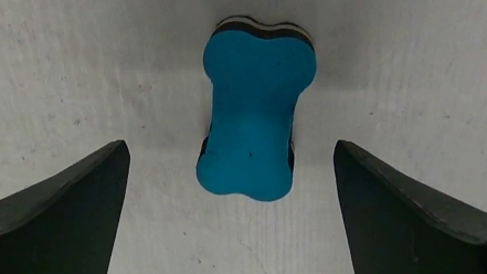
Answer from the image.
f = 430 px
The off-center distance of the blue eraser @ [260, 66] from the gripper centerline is 1.1 cm right.
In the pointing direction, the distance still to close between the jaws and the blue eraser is 2.4 cm.
